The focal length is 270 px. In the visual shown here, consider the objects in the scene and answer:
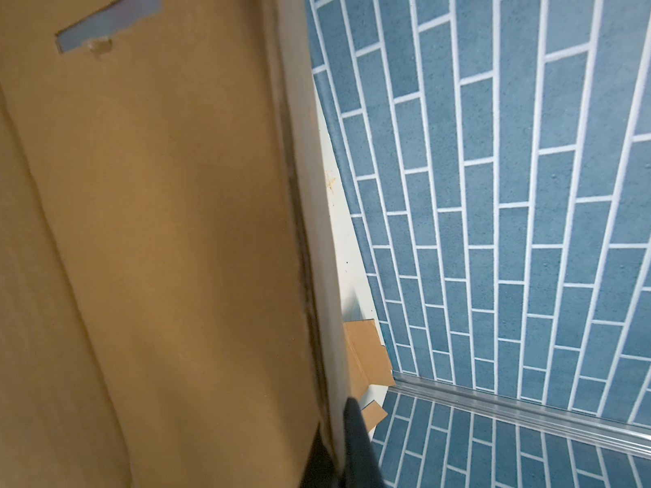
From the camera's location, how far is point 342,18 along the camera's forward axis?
0.361 metres

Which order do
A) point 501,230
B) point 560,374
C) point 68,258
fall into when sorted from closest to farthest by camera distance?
point 68,258
point 501,230
point 560,374

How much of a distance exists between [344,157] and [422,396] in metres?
0.546

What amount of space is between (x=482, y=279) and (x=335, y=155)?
310 mm

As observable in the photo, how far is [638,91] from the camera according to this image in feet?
0.874

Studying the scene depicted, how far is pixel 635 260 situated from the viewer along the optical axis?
0.334 meters

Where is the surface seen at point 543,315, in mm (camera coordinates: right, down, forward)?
(355, 109, 427)

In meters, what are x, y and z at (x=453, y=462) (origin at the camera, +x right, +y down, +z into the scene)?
(0.254, 0.406, 0.518)

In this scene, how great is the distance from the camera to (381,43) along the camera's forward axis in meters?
0.354

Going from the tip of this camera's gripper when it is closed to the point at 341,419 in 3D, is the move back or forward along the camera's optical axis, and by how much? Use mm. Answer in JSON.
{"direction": "back", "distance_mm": 18}

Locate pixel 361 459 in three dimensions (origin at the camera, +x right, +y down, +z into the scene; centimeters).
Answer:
(0.9, 5.0, 6.5)

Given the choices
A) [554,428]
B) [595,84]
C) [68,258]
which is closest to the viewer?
[68,258]

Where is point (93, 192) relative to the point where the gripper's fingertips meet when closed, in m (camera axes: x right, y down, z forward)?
(-0.111, -0.077, 0.043)

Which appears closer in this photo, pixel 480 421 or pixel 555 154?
pixel 555 154

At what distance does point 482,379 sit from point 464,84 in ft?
1.746

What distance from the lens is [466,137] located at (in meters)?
0.357

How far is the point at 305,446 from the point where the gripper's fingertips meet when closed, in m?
0.042

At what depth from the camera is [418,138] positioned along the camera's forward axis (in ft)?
1.265

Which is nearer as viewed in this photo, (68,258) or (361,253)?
(68,258)

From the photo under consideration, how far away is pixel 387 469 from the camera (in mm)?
546

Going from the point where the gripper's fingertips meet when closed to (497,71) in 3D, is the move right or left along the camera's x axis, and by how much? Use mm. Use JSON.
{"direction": "right", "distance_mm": 193}

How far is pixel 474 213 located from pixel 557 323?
224 mm

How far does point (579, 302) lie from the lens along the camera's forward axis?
0.391 meters

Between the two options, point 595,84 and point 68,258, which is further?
point 595,84

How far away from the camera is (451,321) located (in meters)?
0.521

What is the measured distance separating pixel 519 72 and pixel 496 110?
0.039 meters

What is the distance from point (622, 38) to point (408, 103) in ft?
0.672
